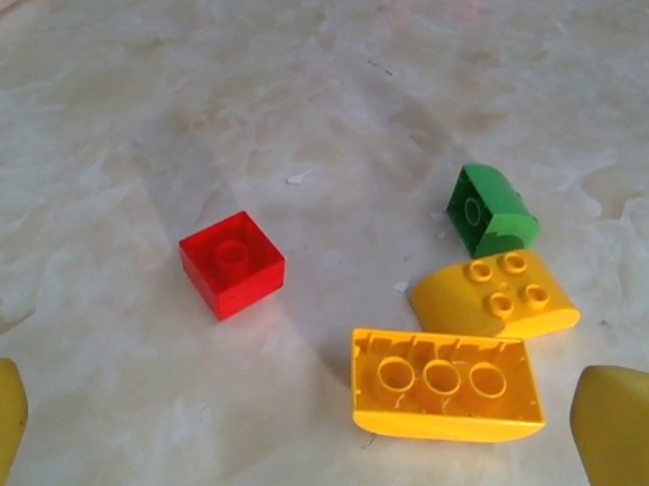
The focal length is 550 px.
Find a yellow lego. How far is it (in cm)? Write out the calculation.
Pixel: (422, 385)
Edges: (352, 381), (535, 393)
Size in pixels = sqrt((535 - 352)^2 + (393 - 381)^2) = 183 px
Actual size: about 6.2 cm
Distance = focal length * actual size / size in pixels = 550 * 6.2 / 183 = 18.6 cm
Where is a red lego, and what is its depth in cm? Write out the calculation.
Pixel: (233, 264)
Edges: (213, 225), (255, 301)
Size in pixels = sqrt((255 - 213)^2 + (301 - 225)^2) = 87 px
Actual size: about 3.6 cm
Distance = focal length * actual size / size in pixels = 550 * 3.6 / 87 = 22.8 cm
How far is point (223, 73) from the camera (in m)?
0.345
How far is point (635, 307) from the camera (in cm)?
23.8
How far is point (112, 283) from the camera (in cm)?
23.5
